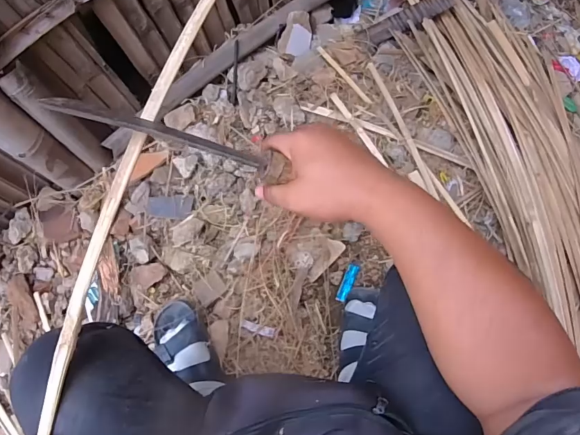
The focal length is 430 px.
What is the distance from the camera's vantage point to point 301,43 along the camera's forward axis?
872 mm

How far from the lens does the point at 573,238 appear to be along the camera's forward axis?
27.71 inches

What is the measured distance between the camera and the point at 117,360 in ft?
1.228

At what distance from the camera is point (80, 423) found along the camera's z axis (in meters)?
0.329

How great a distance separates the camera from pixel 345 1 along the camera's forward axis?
3.114ft

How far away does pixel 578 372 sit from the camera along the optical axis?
0.854 ft

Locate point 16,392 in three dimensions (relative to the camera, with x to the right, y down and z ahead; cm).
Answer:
(-28.1, 16.9, 34.2)

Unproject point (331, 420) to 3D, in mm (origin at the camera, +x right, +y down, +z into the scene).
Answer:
(37, 173, 335)

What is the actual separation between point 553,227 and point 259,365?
61.8cm

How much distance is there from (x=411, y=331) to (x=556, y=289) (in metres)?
0.511

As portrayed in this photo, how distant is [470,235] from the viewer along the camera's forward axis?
31.1 cm

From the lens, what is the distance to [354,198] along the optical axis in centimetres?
35.3

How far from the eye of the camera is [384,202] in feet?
1.115

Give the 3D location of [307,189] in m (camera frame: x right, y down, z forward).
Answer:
(0.015, -0.024, 0.373)
